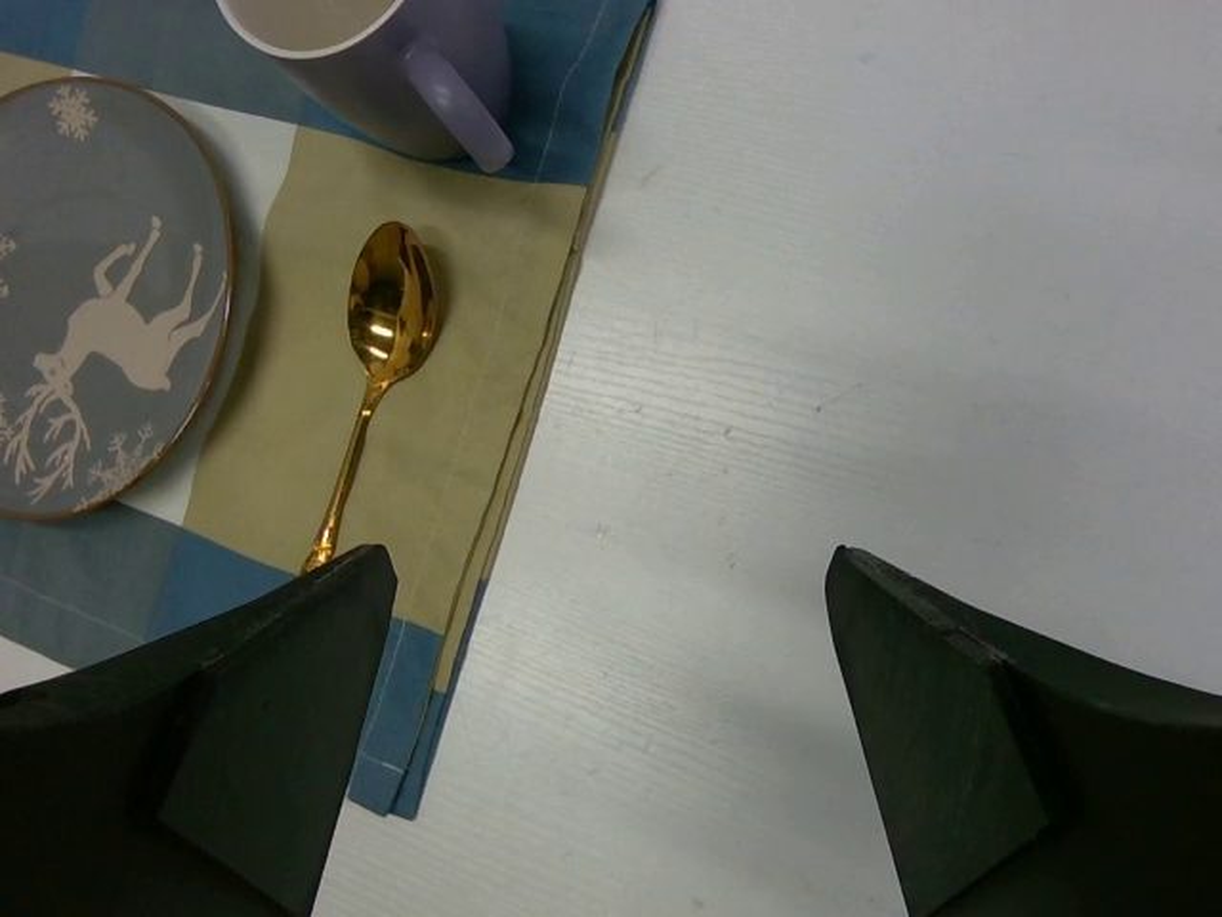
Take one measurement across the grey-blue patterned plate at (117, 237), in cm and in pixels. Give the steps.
Actual span ≈ 19.6 cm
Edges: (116, 85), (116, 495)
Span in pixels = 495 - 85 = 410 px
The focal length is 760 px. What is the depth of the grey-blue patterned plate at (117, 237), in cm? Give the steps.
Depth = focal length × actual span / span in pixels = 760 × 19.6 / 410 = 36.3 cm
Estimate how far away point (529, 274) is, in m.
0.313
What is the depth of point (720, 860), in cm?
28.3
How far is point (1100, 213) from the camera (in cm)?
27.0
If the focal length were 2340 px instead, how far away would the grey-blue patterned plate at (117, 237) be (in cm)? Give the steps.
Depth = focal length × actual span / span in pixels = 2340 × 19.6 / 410 = 111.9 cm
